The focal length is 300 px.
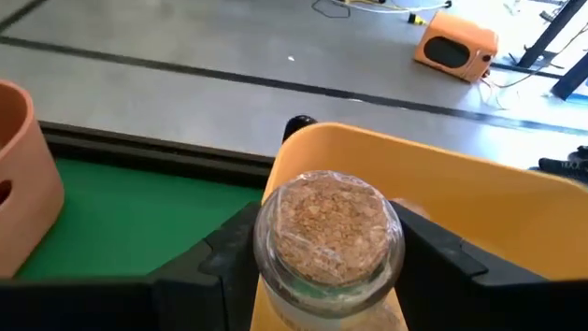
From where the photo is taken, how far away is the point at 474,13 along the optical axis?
2.598m

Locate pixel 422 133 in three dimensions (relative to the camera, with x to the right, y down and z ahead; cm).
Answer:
(66.7, -16.8, 157.3)

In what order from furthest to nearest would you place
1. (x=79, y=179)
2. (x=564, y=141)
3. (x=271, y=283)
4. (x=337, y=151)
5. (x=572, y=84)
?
(x=572, y=84)
(x=564, y=141)
(x=79, y=179)
(x=337, y=151)
(x=271, y=283)

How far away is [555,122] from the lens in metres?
1.828

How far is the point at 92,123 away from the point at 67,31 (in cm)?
81.6

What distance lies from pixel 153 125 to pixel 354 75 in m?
1.160

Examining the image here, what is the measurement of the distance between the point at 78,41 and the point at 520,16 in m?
3.482

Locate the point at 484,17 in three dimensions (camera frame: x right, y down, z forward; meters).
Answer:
(1.647, -1.280, 2.591)

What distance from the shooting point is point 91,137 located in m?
0.238

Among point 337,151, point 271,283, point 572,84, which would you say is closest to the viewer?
point 271,283

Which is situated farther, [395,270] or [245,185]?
[245,185]

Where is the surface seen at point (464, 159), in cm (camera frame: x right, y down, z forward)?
(11.4, -0.4, 20.2)

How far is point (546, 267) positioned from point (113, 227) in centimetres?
29.7

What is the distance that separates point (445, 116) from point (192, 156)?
5.713 ft

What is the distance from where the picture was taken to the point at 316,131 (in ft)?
0.604

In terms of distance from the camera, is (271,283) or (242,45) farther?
(242,45)

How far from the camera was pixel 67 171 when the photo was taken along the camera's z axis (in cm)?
23.1

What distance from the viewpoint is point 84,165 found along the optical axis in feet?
0.774

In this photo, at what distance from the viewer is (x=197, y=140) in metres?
1.346

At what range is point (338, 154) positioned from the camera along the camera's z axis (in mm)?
199

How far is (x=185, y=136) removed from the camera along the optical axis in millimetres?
1348

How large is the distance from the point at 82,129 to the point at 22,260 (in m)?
0.111

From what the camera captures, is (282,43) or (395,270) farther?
(282,43)
